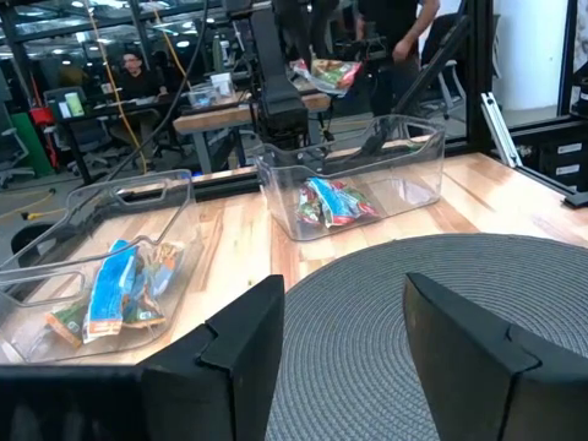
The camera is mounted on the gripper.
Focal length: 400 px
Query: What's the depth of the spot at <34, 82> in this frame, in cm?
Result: 365.8 cm
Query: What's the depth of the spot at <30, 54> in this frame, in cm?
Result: 362.8 cm
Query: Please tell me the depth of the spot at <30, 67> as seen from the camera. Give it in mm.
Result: 3639 mm
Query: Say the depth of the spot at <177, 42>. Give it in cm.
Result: 335.7 cm
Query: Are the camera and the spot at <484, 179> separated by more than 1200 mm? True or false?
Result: false
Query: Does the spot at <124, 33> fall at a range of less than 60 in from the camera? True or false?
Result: false
